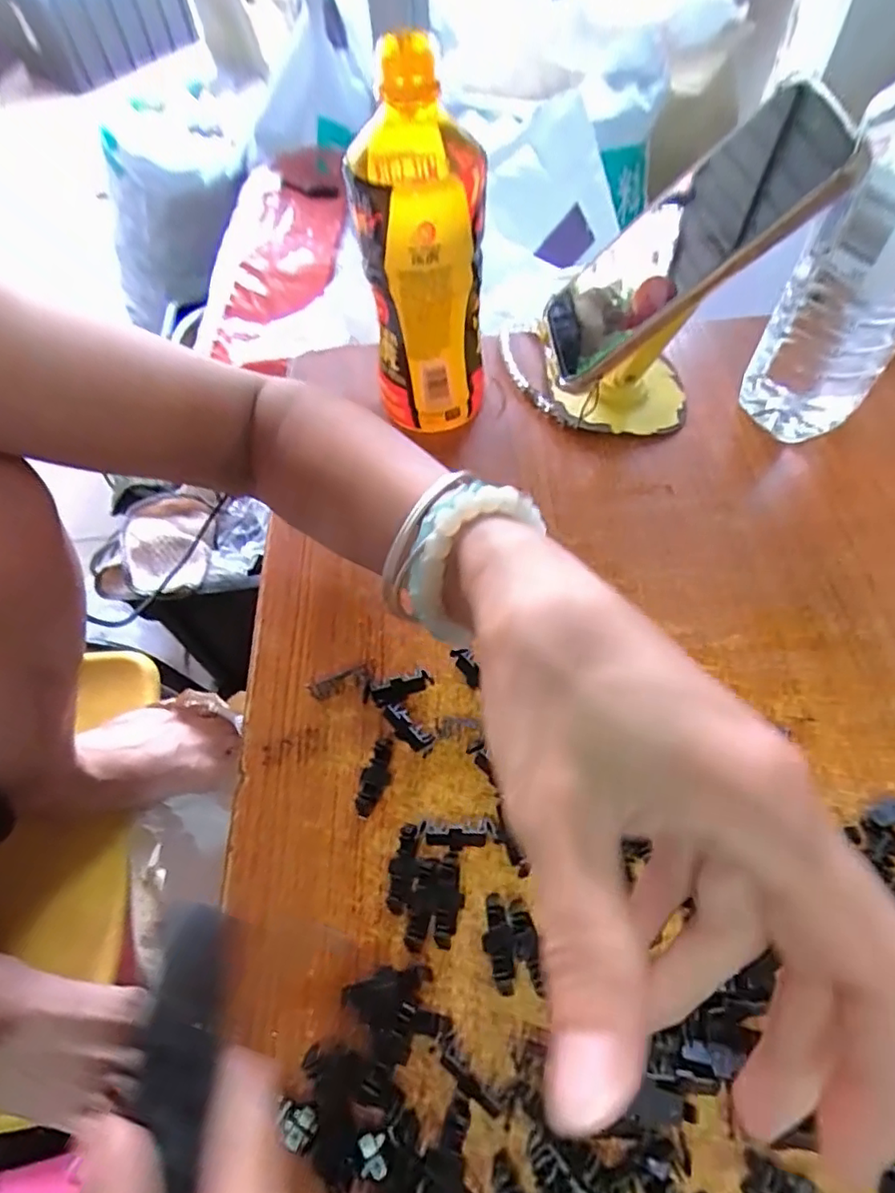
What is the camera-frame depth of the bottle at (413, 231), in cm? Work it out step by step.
Edges: (413, 29), (413, 432)
True size across the view ≈ 23.0 cm
Apparent size = 432 - 29 = 403 px
Focal length ≈ 610 px
Depth = focal length * true size / apparent size = 610 * 23.0 / 403 = 34.8 cm
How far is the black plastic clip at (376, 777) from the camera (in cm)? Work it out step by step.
Edges: (393, 740), (357, 814)
True size across the view ≈ 3.9 cm
Apparent size = sqrt((393 - 357)^2 + (814 - 740)^2) = 82 px
Depth = focal length * true size / apparent size = 610 * 3.9 / 82 = 29.0 cm
